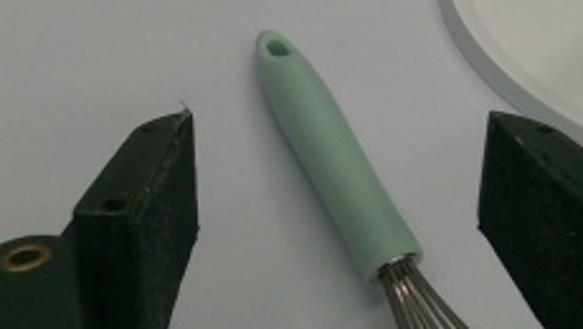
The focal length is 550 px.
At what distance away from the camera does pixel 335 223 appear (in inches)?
7.69

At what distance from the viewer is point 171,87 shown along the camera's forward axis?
236 mm

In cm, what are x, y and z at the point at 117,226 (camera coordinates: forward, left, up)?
(7.1, 2.2, -0.8)

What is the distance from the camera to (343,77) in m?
0.250

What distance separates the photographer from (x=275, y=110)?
0.221 meters

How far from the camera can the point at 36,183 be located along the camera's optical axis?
0.671 ft

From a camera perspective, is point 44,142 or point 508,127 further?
point 44,142

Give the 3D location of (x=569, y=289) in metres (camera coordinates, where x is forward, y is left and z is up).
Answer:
(0.081, -0.040, -0.018)

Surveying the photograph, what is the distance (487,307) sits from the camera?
7.74 inches

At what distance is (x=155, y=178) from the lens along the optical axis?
0.080 meters

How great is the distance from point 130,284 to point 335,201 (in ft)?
0.410

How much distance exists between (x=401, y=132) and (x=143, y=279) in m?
0.178

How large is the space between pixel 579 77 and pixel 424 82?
7.5cm

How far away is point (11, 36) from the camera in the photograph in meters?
0.244

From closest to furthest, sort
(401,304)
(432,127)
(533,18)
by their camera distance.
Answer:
(401,304), (432,127), (533,18)

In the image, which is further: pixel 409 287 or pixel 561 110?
pixel 561 110

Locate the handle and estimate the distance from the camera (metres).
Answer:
[333,153], 0.198 metres

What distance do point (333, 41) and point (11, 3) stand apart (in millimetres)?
155
